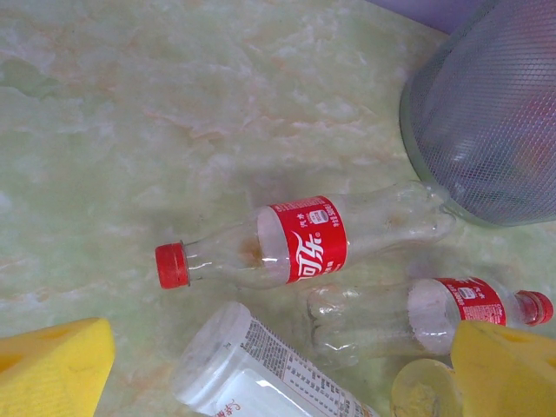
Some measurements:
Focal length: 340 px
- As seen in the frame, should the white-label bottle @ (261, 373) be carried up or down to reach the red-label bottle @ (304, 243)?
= up
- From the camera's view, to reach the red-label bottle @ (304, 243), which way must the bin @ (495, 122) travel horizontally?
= left
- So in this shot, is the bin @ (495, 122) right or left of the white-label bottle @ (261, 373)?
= right
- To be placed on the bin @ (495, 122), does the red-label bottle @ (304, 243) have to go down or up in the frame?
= up
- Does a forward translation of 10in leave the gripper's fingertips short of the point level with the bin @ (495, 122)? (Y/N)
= N
